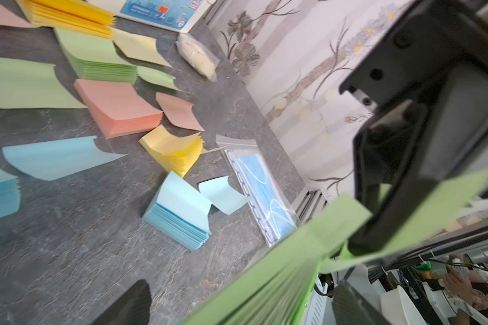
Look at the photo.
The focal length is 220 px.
Question: If the box drawn around the pink page at (176, 107) is expanded until it covers the blue page at (48, 160) too, which vertical edge of the box stays where it was, the right or left one?
Answer: right

Question: Sorting detections by x descending, would the green page at (13, 83) come after or before an object sitting exactly at the image centre?
Answer: after

Question: To keep a tool well away from the blue page at (48, 160), on which side of the pink page at (176, 107) should it wait, right or left in the image?
Answer: right

Question: With equal real widths, which would appear narrower in the image: the pink page at (176, 107) or the blue page at (48, 160)?
Answer: the pink page

Question: Which direction, left or right, in the camera's frame, would you tell someone to slide the green page at (13, 83) so it sits level with the gripper side to side?
Answer: right

